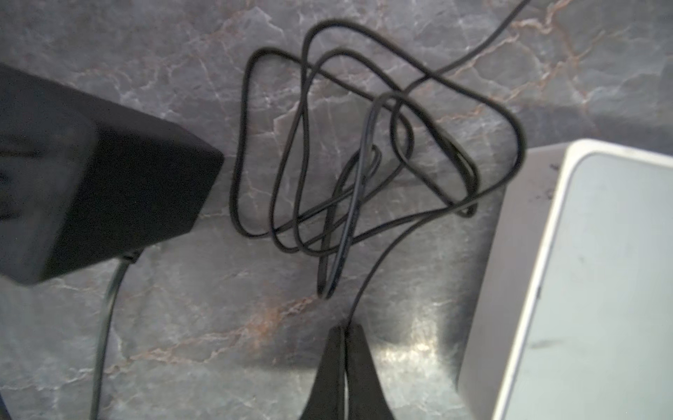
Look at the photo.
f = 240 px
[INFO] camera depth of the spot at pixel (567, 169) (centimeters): 7.2
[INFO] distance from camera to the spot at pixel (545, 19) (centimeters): 8.6
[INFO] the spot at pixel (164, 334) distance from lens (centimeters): 9.9
